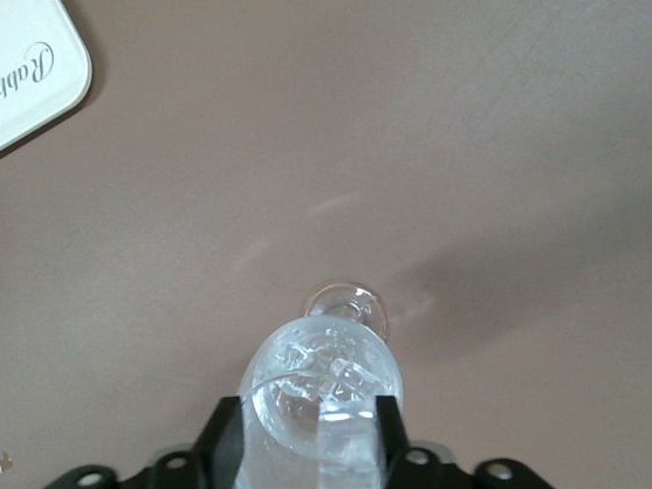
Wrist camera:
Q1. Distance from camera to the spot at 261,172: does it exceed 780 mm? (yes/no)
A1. No

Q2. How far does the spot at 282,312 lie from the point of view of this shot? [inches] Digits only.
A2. 14.5

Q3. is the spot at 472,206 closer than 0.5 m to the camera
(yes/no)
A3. Yes

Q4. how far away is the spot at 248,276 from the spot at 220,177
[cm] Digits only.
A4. 8.3

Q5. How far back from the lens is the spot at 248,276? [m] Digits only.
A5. 0.368

